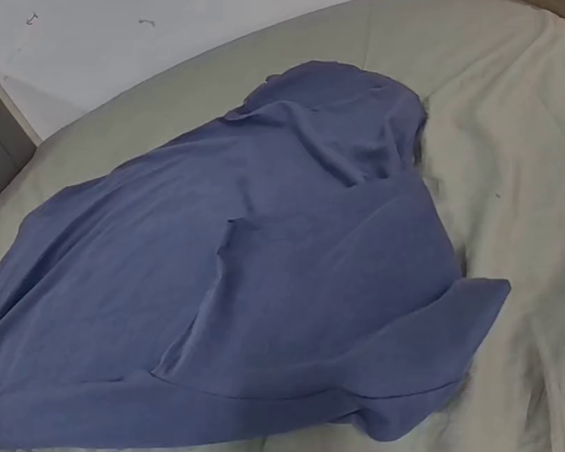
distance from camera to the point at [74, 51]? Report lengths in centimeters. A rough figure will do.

about 113 centimeters

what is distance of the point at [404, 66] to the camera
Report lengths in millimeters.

about 508 millimeters

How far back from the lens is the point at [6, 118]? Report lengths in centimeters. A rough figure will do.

about 116 centimeters

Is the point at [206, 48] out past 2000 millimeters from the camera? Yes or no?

no

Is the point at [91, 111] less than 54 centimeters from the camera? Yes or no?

no

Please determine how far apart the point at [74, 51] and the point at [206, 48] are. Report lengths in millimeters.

about 439 millimeters

